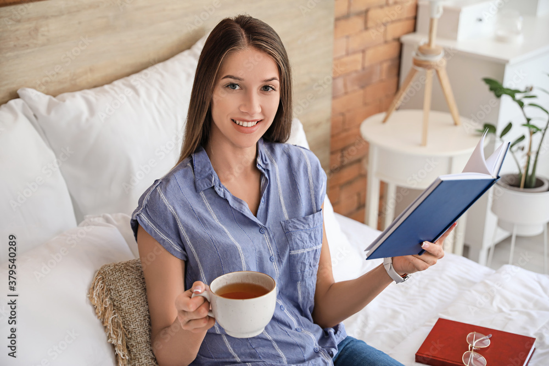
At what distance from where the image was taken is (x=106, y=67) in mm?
1398

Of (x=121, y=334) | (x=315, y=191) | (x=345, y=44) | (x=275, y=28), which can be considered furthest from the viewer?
(x=345, y=44)

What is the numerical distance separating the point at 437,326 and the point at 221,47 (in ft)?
2.59

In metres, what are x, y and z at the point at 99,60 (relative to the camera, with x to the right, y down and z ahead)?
(-0.46, -0.32, 1.38)

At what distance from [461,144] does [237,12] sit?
0.93 meters

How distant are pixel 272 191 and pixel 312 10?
3.41ft

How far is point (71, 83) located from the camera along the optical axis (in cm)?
133

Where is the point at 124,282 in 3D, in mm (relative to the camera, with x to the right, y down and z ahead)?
(-278, 186, 967)

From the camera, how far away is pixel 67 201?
3.93 ft

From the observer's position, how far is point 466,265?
1539 millimetres

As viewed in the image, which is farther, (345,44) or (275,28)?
(345,44)

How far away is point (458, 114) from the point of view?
2.18 metres

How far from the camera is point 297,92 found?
196cm

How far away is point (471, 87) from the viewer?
7.34ft

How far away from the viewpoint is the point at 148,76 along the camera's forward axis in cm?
142

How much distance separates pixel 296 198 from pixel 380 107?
4.88 feet

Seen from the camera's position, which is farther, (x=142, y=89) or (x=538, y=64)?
(x=538, y=64)

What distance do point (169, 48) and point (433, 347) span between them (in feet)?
3.55

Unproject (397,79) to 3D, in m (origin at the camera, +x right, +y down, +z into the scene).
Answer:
(0.59, -0.50, 2.49)

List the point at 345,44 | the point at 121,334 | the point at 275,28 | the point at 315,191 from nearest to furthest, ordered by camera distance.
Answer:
the point at 121,334 < the point at 315,191 < the point at 275,28 < the point at 345,44

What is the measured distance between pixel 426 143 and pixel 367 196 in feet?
1.12

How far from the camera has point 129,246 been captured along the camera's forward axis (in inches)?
44.4

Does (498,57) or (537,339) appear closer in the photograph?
(537,339)
